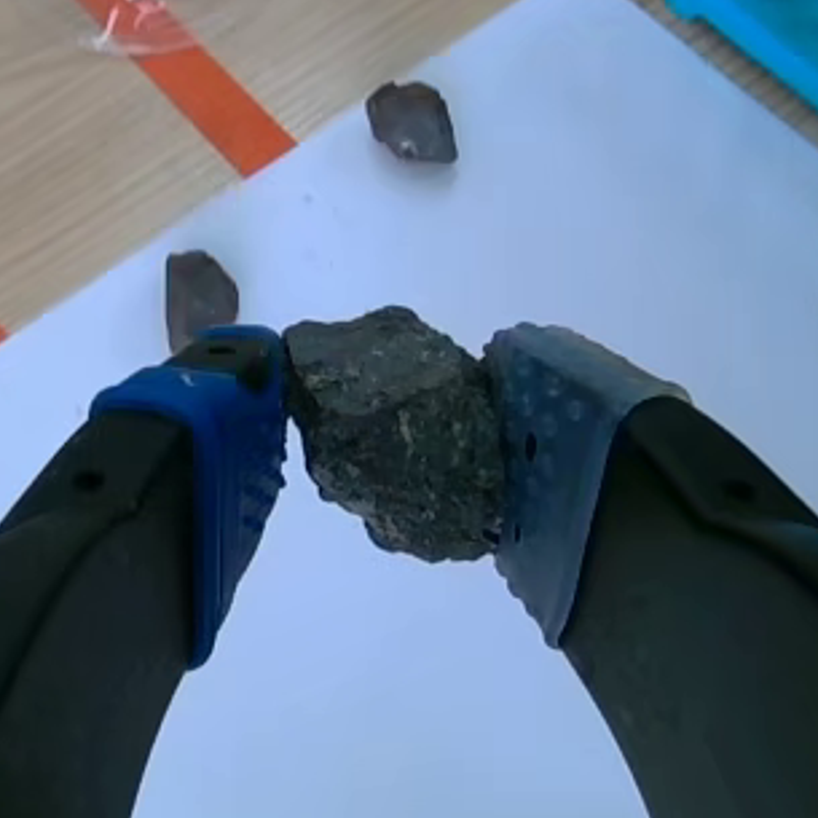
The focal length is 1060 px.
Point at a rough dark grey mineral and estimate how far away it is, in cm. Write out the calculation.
Pixel: (390, 403)
Edge pixels: (381, 309), (408, 555)
Size in the image = sqrt((408 - 381)^2 + (555 - 309)^2) = 247 px
True size: about 3.3 cm
Depth = focal length * true size / size in the image = 1060 * 3.3 / 247 = 14.2 cm
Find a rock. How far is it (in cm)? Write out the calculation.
Pixel: (406, 113)
Edge pixels: (371, 123), (449, 123)
Size in the image = 449 - 371 = 78 px
True size: about 2.2 cm
Depth = focal length * true size / size in the image = 1060 * 2.2 / 78 = 29.9 cm
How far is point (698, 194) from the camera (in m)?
0.298
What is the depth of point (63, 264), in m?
0.293
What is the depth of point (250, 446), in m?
0.126
